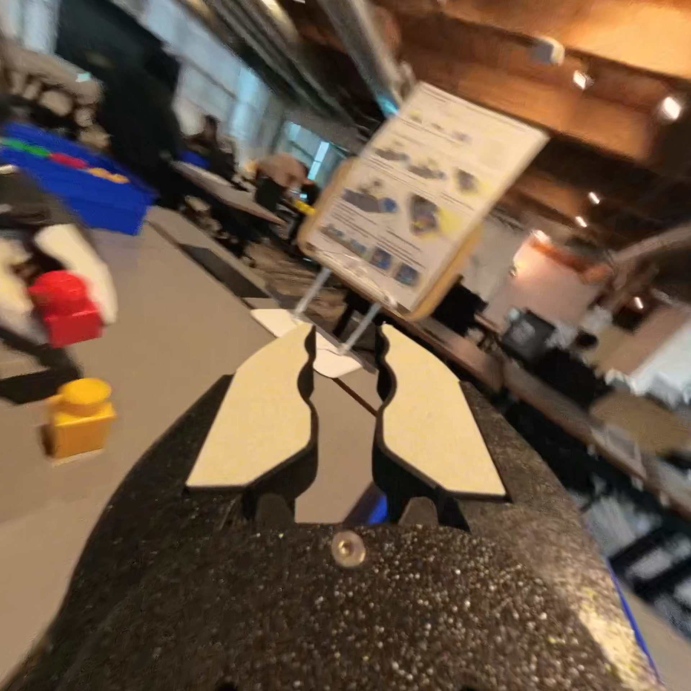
Along the viewing direction, how far away is the stand at (419, 202)? Measure in feet. ~1.9 feet
Judging from the image, how far is the stand at (419, 202) from the spot at pixel (487, 391)? Measure in feet. ~6.2 feet
Checking: how far is the spot at pixel (254, 370) from the spot at pixel (681, 35)? Measure in feet. ~12.9 feet
is the spot at pixel (681, 35) nearer to camera compared to the spot at pixel (640, 162) yes
Of the spot at pixel (487, 391) and the spot at pixel (337, 253), which one is farther from the camera? the spot at pixel (487, 391)
Please report the distance between the lens and the spot at pixel (254, 370). Measure in feet. ~0.3 feet
Which is nearest the camera out of the spot at pixel (660, 488) and the spot at pixel (403, 25)? the spot at pixel (660, 488)
